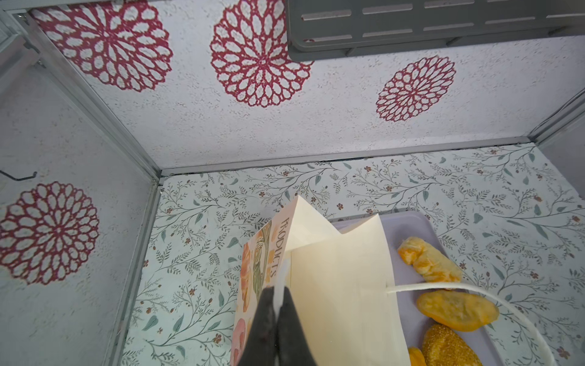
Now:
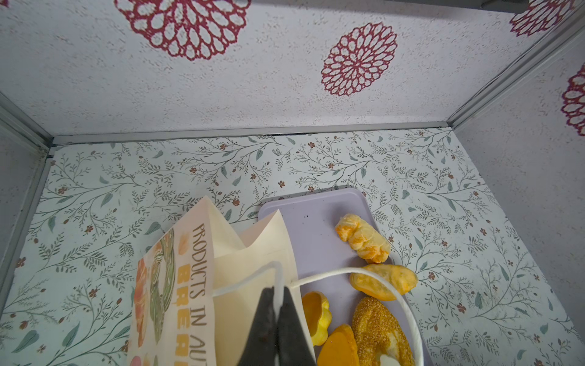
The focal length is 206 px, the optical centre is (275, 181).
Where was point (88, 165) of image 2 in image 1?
[185, 191]
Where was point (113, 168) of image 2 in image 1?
[202, 193]
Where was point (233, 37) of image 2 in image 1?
[298, 87]
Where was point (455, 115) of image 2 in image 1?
[538, 129]
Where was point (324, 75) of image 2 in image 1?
[378, 105]
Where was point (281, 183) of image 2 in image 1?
[339, 205]
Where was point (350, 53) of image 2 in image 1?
[405, 84]
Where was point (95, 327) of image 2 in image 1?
[194, 319]
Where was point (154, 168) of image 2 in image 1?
[232, 192]
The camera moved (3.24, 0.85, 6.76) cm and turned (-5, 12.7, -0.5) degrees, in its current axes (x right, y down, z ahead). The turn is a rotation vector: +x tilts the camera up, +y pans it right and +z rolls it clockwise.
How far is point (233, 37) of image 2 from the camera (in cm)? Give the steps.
In image 1: (298, 87)
Lens distortion: small, but non-square pixels can throw off triangulation
Estimated depth ≈ 38.3 cm
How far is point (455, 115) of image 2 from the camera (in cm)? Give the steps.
In image 1: (538, 129)
Lens distortion: small
Without the rotation = (538, 129) rotated by (5, -12.7, 0.5) degrees = (448, 124)
Shift in y = 124 − 115 = 9 px, too small to triangulate
Estimated depth ≈ 69.9 cm
